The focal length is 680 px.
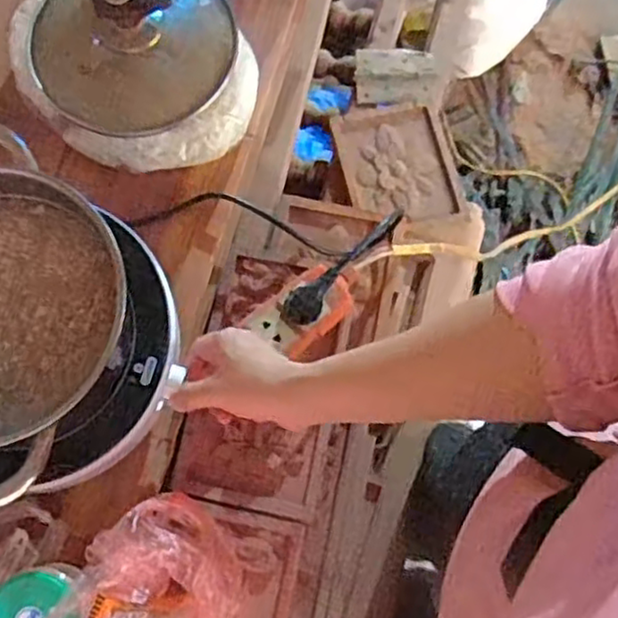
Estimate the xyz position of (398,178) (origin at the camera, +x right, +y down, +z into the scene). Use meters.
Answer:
(0.104, -0.159, 0.858)

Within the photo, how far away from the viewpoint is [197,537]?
1.765 ft

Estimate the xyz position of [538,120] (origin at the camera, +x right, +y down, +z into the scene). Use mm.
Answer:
(495, -414, 1597)

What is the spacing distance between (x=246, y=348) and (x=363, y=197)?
0.384 m

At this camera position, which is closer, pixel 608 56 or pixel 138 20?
pixel 138 20

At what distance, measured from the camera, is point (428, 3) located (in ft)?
5.001

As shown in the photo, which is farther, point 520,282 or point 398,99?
point 398,99

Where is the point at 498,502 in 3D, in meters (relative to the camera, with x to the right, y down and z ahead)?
(0.118, 0.123, 0.450)

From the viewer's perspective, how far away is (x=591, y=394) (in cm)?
37.8

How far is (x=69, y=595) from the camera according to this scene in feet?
1.599

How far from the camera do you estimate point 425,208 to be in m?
0.840

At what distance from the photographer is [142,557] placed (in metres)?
0.491

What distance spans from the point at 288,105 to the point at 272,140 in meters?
0.062

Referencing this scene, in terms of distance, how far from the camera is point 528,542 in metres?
0.403

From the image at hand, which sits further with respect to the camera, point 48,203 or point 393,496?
point 393,496

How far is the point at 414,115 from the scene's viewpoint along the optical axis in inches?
35.33

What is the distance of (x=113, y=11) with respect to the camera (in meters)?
0.624

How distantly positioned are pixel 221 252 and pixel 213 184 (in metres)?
0.083

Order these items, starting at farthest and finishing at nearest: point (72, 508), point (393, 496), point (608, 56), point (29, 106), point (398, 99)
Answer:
1. point (608, 56)
2. point (398, 99)
3. point (393, 496)
4. point (29, 106)
5. point (72, 508)

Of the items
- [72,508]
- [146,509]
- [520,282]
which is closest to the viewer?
[520,282]

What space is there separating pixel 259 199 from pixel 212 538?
1.169ft

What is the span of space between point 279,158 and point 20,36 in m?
0.291
